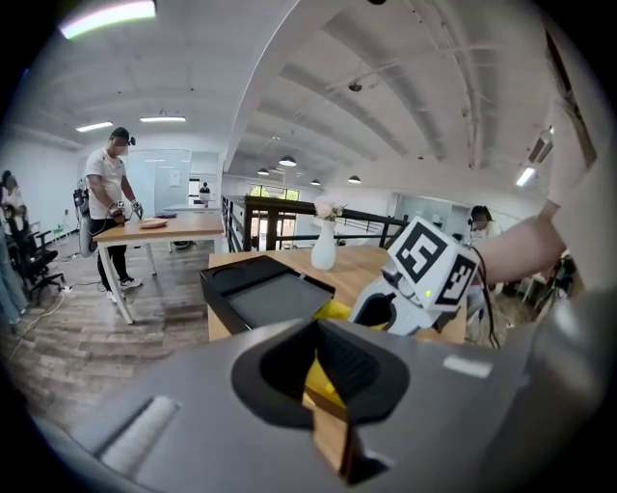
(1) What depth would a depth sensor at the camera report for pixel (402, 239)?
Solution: 15.9 cm
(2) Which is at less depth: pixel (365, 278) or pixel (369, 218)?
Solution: Pixel (365, 278)
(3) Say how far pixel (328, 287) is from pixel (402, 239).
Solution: 23.6 cm
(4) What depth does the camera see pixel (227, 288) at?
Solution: 27.8 cm
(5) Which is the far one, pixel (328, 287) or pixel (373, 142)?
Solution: Pixel (373, 142)
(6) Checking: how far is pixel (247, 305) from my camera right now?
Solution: 26.3 cm
